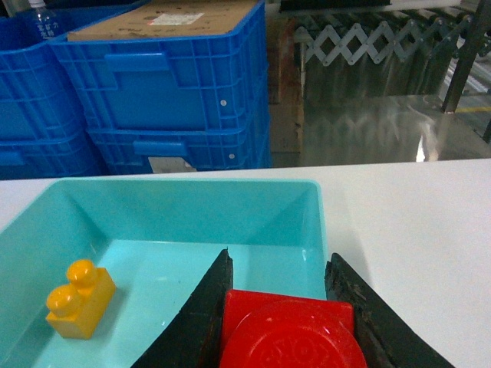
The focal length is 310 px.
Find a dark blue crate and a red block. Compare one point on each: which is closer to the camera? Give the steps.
Dark blue crate: pixel (72, 156), depth ≈ 59.2 cm
Red block: pixel (270, 330), depth ≈ 6.6 cm
Depths: 6.6 < 59.2
Answer: red block
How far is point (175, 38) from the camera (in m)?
0.461
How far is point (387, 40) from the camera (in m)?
1.269
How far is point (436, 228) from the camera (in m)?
0.406
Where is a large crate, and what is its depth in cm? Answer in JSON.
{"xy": [173, 83], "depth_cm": 50.8}
